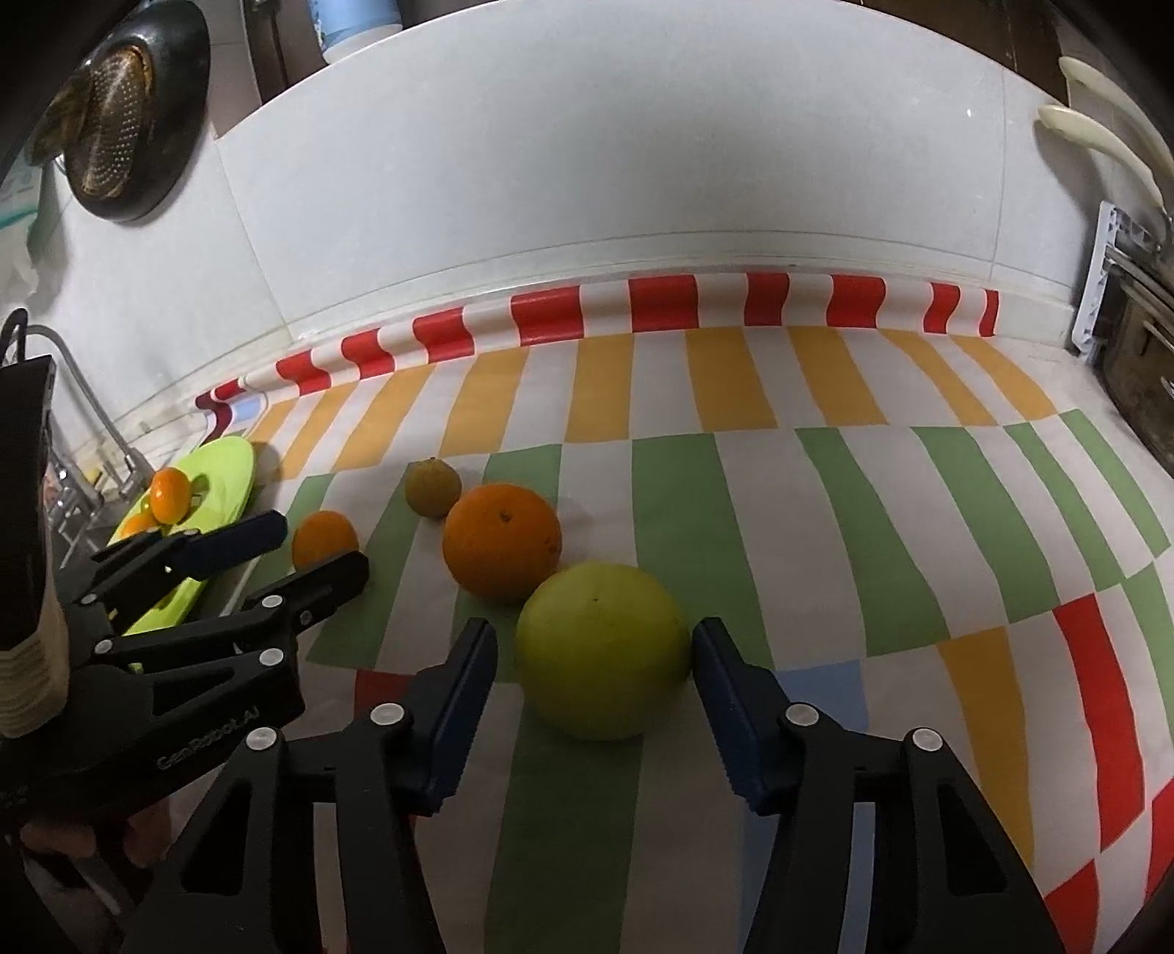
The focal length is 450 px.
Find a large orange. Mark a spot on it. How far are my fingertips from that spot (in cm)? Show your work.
Where the fingertips would meet: pixel (597, 630), depth ≈ 12.9 cm
Large orange: pixel (502, 542), depth ≈ 14.1 cm
Ahead = object depth − fingertip depth = 14.1 − 12.9 = 1.2 cm
Right of the fingertips ≈ -3.0 cm
Down from the fingertips ≈ -2.5 cm
Distance = √(ahead² + right² + down²) = √(1.2² + (-3.0)² + (-2.5)²) = 4.1 cm
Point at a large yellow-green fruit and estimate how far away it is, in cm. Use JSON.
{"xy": [603, 649], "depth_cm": 10.0}
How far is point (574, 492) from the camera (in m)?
0.19
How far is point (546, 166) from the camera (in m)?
0.22
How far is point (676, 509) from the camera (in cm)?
17.8
